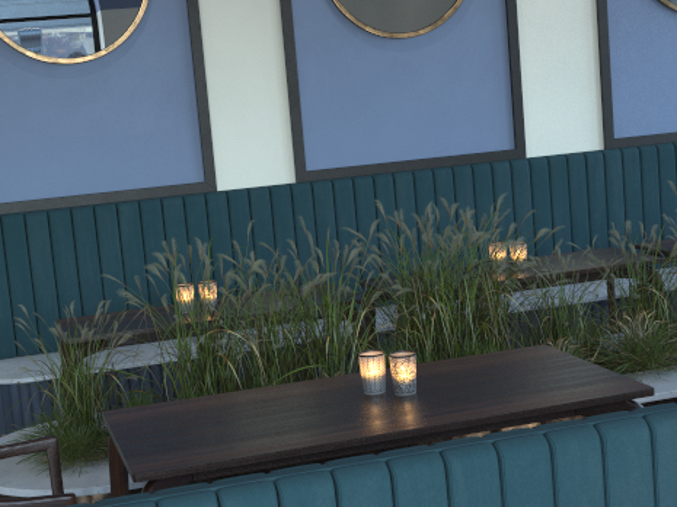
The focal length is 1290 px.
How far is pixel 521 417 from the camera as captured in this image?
3.45 meters

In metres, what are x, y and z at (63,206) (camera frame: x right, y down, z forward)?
(-1.35, -0.23, 6.36)

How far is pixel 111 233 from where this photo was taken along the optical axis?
639 centimetres

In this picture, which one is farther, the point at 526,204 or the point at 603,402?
the point at 526,204

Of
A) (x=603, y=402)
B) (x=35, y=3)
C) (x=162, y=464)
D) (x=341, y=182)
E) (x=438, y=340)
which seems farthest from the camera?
(x=341, y=182)

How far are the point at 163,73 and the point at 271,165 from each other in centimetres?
72

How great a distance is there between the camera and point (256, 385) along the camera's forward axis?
4.54 m

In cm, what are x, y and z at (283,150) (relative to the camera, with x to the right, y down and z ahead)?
(-29, -53, 667)

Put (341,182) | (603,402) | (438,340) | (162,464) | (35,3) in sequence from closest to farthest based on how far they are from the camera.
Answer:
(162,464) < (603,402) < (438,340) < (35,3) < (341,182)

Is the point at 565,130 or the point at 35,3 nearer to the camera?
the point at 35,3

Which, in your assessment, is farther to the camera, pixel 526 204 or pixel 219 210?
pixel 526 204

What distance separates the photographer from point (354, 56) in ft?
22.1

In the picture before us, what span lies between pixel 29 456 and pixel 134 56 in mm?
2615

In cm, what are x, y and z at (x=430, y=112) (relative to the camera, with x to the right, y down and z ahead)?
(49, -75, 688)

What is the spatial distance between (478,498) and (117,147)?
4303 mm

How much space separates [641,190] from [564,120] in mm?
600

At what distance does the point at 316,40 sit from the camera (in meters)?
6.66

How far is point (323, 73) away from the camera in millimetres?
6689

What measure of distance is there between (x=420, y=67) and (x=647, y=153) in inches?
55.2

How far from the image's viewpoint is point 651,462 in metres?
2.58

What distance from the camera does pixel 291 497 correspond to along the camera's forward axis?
2366mm

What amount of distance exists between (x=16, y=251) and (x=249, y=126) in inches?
52.1

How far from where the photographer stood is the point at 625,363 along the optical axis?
5.03m
